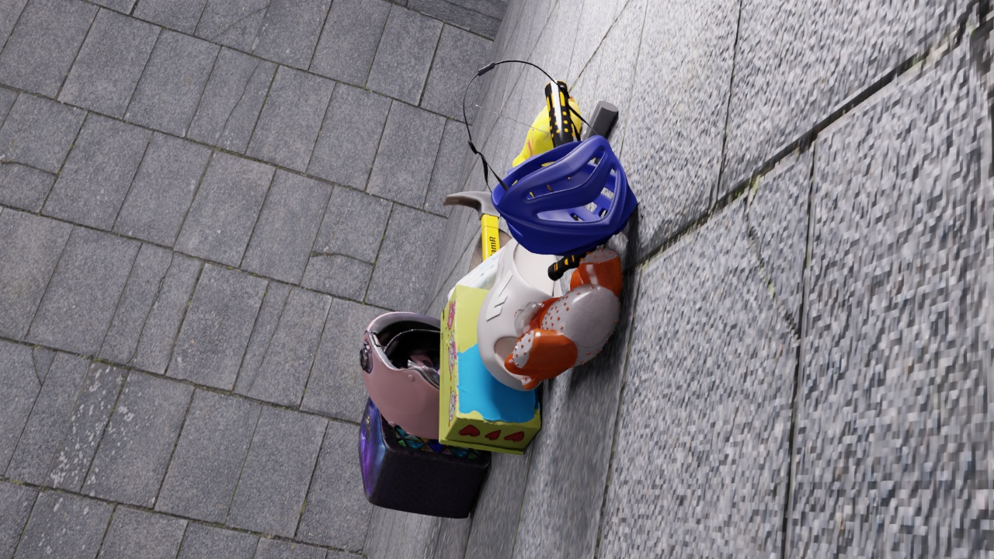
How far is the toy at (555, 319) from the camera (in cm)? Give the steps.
Edge pixels: (506, 370), (621, 271)
Actual size ≈ 16.7 cm
Size in pixels = √((621 − 506)² + (370 − 271)²) = 152 px
Focal length ≈ 710 px
Depth = focal length × actual size / size in pixels = 710 × 16.7 / 152 = 78.0 cm
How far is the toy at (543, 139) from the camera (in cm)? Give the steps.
Edge pixels: (511, 164), (584, 123)
Actual size ≈ 13.9 cm
Size in pixels = √((584 − 511)² + (164 − 123)²) = 84 px
Depth = focal length × actual size / size in pixels = 710 × 13.9 / 84 = 117.5 cm
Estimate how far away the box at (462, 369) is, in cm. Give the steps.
Edge pixels: (486, 289), (482, 450)
Actual size ≈ 22.3 cm
Size in pixels = √((486 − 482)² + (450 − 289)²) = 161 px
Depth = focal length × actual size / size in pixels = 710 × 22.3 / 161 = 98.3 cm
